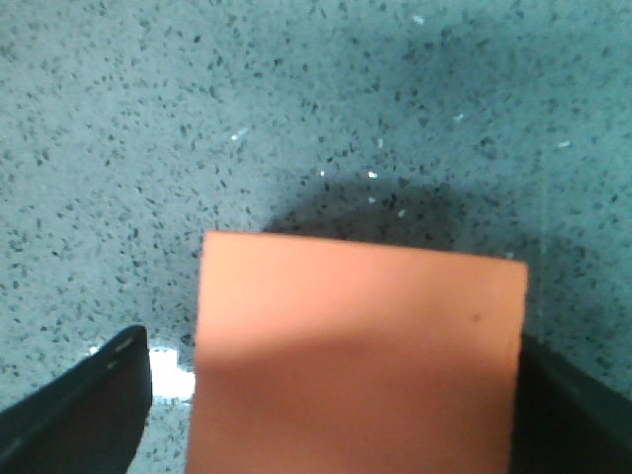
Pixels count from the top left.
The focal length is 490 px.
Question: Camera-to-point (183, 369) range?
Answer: 15.2 cm

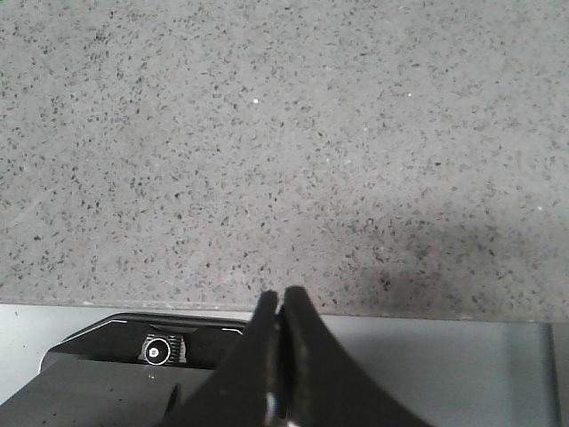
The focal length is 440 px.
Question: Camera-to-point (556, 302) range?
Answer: 20.2 cm

